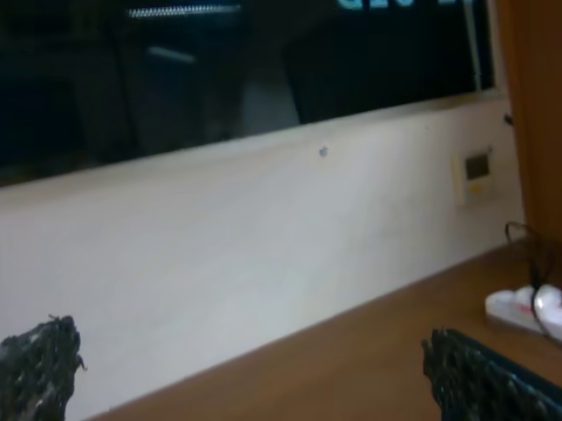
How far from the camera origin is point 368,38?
0.825 meters

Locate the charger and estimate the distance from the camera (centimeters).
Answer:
(546,299), 60.7 centimeters

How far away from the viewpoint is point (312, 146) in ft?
2.432

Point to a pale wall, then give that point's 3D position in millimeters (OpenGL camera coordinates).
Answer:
[234,257], at (-84, -86, -685)

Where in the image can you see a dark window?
(118, 81)

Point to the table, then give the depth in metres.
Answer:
(376, 350), 0.655 metres

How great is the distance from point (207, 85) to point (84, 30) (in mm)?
209

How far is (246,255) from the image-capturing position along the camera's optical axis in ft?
2.280

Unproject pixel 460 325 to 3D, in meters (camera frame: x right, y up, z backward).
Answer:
(0.314, -0.202, -0.682)

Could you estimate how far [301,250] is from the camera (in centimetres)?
74.4

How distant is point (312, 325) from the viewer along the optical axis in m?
0.766

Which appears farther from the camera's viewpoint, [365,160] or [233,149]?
[365,160]

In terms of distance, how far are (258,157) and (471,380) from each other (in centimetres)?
63.2

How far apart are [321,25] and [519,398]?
2.668 ft

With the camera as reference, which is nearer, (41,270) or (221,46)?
(41,270)

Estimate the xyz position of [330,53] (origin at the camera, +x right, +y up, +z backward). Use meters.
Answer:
(0.101, 0.322, -0.783)

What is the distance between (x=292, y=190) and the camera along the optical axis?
72.8 cm

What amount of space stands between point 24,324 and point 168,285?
0.218m

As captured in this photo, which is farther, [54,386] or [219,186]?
[219,186]

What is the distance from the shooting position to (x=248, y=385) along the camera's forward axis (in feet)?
2.032

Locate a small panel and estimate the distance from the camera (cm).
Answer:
[478,167], 94.6 cm

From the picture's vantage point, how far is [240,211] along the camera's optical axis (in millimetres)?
685
